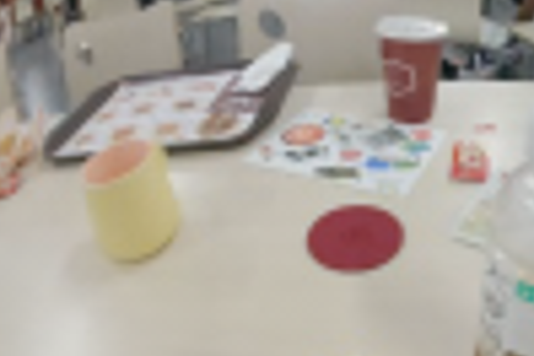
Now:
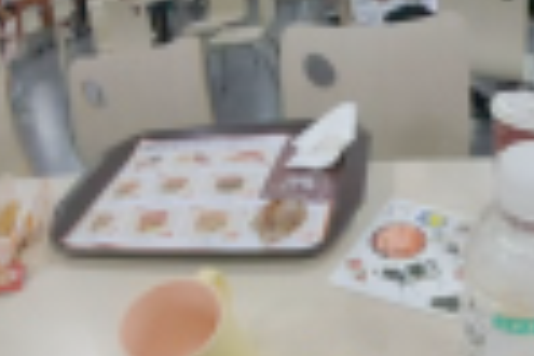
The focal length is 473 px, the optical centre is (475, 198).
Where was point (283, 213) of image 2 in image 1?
[220, 120]
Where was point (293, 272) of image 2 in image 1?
[222, 156]
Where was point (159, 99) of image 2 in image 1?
[139, 54]
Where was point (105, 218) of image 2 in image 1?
[87, 136]
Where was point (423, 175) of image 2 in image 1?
[337, 93]
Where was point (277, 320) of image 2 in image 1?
[201, 186]
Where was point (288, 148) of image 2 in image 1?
[234, 79]
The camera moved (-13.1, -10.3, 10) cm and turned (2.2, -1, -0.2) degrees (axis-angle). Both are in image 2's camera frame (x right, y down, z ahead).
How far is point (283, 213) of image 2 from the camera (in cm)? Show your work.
Same point in image 1: (220, 120)
Lens distortion: too large to triangulate
Estimated depth ≈ 49.4 cm
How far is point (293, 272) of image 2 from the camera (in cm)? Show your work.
Same point in image 1: (222, 156)
Lens distortion: too large to triangulate
Estimated depth ≈ 42.9 cm
